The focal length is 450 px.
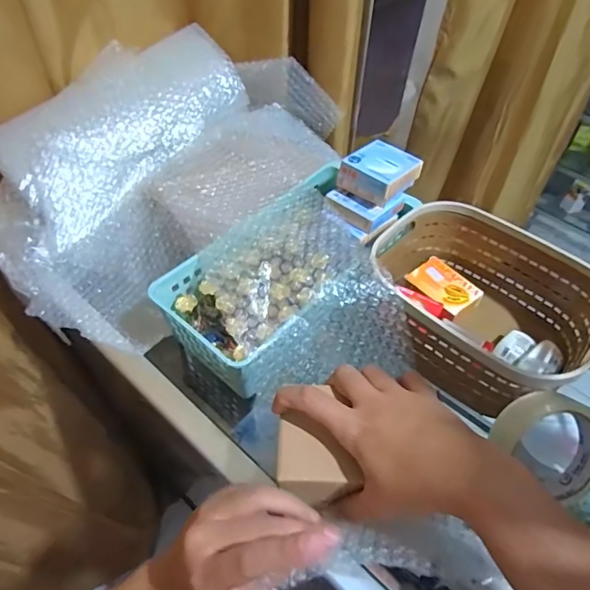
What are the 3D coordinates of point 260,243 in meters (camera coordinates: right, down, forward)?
(-0.033, -0.048, 0.432)

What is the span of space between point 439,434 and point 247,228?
270mm

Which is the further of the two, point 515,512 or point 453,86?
point 453,86

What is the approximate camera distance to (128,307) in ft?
1.734

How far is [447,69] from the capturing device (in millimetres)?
962

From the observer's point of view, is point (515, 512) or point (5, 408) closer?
point (515, 512)

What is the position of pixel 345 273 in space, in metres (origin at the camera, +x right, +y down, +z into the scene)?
(0.046, -0.019, 0.412)

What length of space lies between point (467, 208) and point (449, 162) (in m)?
0.735

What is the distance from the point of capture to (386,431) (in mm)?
305

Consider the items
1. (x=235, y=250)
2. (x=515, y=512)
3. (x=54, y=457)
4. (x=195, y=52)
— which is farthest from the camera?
(x=54, y=457)

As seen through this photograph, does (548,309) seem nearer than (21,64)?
Yes

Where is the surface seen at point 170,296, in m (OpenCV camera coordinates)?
(-0.129, 0.003, 0.461)

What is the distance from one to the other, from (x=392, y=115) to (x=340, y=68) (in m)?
0.431

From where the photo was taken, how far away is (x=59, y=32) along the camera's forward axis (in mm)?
572

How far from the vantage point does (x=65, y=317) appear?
52.5 centimetres

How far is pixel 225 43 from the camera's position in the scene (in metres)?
0.681

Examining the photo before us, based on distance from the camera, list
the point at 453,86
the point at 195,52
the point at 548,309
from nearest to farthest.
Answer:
the point at 548,309
the point at 195,52
the point at 453,86

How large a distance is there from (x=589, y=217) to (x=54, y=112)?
1.770 meters

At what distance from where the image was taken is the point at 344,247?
43.6cm

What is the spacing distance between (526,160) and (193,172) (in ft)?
3.599

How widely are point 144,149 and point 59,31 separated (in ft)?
0.549

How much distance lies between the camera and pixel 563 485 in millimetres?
379

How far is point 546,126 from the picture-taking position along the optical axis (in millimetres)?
1237
